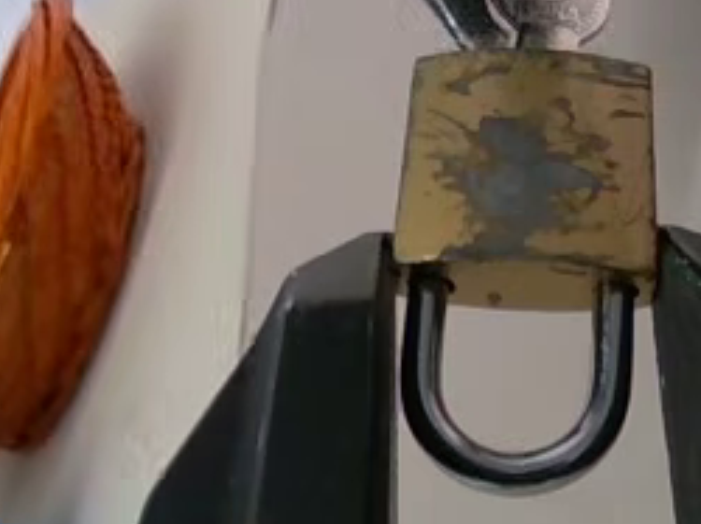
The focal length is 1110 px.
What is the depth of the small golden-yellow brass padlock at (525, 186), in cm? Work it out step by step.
Physical size ~ 2.4 cm
Edge pixels: (525, 51), (525, 309)
Size in pixels = 309 - 51 = 258 px
Distance = focal length * physical size / size in pixels = 1110 * 2.4 / 258 = 10.3 cm
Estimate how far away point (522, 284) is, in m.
0.094
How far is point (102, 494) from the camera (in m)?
0.406
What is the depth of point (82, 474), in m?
0.437
